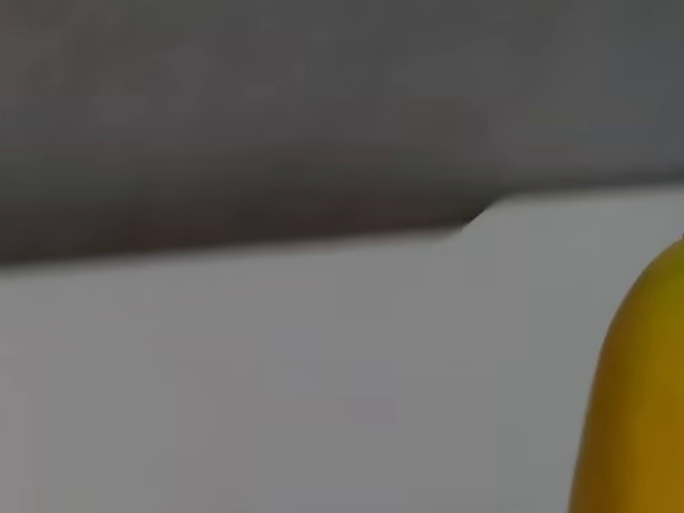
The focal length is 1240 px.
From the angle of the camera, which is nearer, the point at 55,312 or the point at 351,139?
the point at 55,312

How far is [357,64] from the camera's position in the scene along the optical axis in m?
0.54

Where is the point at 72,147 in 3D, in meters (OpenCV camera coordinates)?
(-0.111, -0.045, 0.513)

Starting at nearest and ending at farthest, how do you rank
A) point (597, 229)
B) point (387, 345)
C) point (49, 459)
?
point (49, 459) < point (387, 345) < point (597, 229)

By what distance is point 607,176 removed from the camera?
2.076ft

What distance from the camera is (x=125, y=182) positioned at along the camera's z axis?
53.6 cm

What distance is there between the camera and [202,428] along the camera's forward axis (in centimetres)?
43.0

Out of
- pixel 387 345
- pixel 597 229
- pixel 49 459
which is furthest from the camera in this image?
pixel 597 229

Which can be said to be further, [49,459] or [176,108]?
[176,108]

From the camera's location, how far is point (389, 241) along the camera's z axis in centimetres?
54.9

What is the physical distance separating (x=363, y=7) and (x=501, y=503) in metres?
0.22

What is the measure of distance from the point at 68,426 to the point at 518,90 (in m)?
0.28

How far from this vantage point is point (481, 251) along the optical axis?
1.822 ft

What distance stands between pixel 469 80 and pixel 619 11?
7.7cm

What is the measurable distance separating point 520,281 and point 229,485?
0.18 meters

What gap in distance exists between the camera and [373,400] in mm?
458

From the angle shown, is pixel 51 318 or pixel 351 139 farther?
pixel 351 139

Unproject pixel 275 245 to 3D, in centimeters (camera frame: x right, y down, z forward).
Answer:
(-3.1, -0.5, 58.4)

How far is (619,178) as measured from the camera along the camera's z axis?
25.03 inches

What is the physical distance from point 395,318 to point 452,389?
0.149 feet

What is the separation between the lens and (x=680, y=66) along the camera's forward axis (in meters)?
0.60

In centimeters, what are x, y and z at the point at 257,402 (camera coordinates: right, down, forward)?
(-3.0, 5.2, 44.6)
